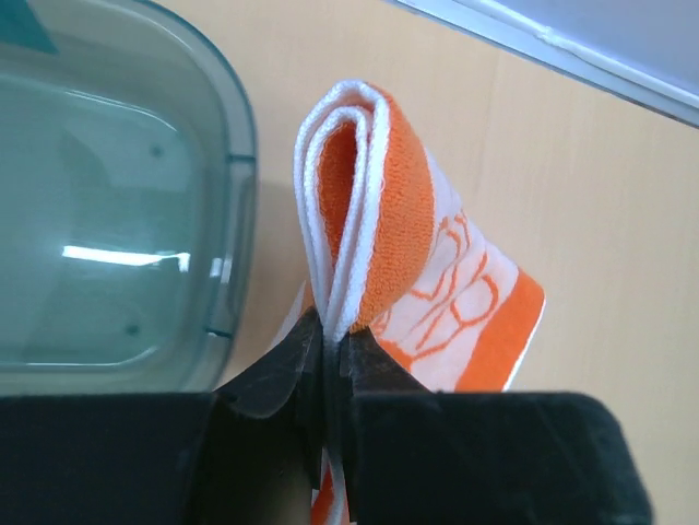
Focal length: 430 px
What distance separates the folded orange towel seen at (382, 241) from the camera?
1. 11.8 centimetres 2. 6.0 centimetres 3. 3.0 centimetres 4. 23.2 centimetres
1

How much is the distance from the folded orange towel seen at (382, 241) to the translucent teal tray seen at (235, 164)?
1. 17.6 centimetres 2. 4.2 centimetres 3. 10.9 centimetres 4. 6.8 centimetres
1

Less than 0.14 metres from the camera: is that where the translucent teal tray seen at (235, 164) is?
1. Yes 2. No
2

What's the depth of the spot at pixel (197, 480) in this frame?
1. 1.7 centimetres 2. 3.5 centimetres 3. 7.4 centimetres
2

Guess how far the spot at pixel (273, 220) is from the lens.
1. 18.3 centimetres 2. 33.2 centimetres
2

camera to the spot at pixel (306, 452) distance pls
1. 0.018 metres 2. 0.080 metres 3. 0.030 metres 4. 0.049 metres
2

